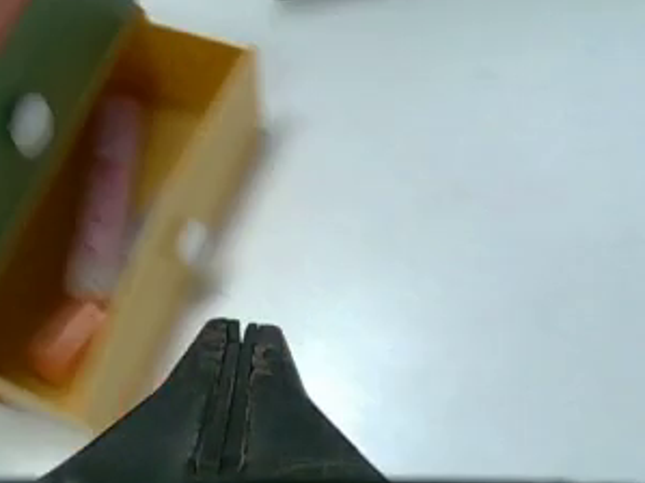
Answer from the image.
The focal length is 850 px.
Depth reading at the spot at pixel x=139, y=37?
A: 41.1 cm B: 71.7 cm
A
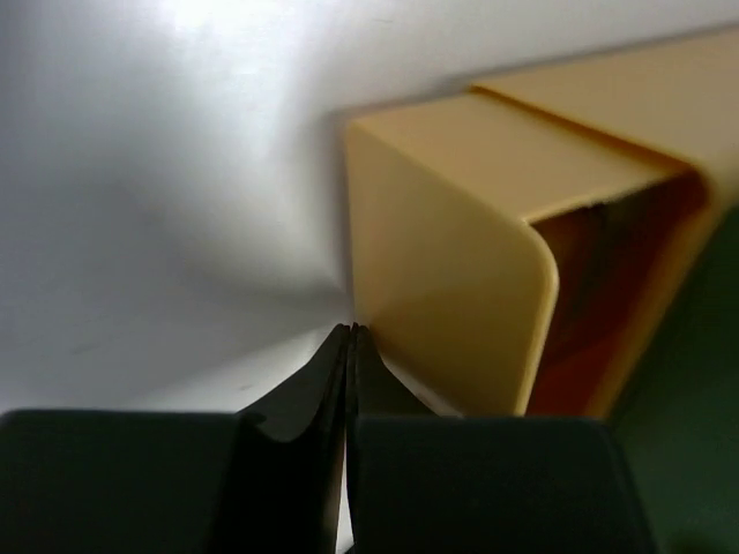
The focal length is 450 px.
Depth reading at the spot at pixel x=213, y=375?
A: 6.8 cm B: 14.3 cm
B
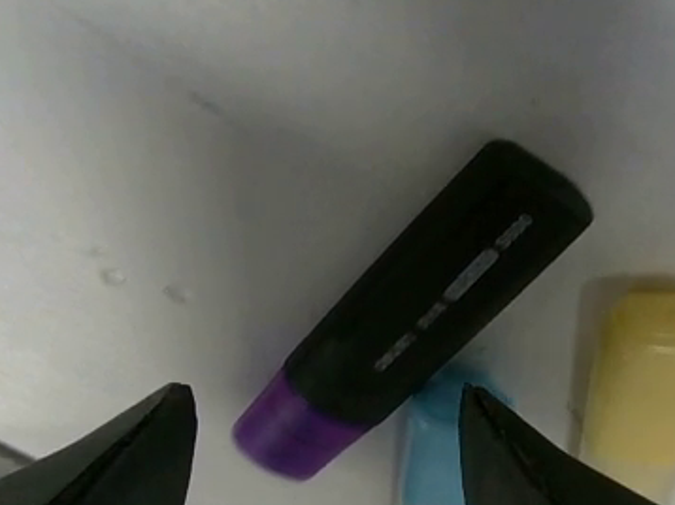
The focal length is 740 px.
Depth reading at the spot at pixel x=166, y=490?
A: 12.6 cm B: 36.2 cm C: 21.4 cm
A
